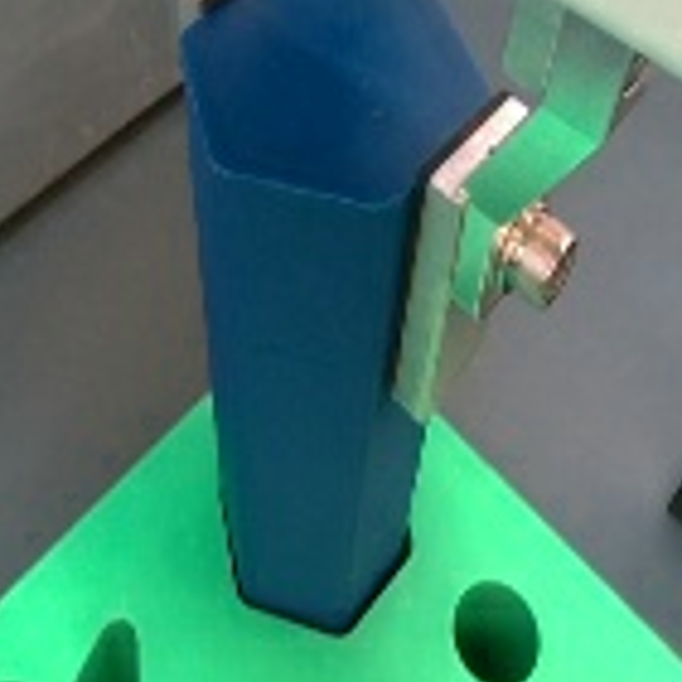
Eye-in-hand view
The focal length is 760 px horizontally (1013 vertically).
[INFO] farther object (the point at <471, 534> | the point at <108, 379>): The point at <108, 379>.
[INFO] the point at <45, 645> depth (from camera): 18 cm.
[INFO] excess range of the point at <568, 490> relative to the point at <490, 133>: 16 cm.
[INFO] the point at <273, 273> distance from lens: 12 cm.
[INFO] the point at <263, 215> distance to camera: 11 cm.
[INFO] point-to-point distance the point at <471, 534>–the point at <273, 273>: 11 cm.
[INFO] distance from the point at <108, 379> to the point at <568, 490>: 17 cm.
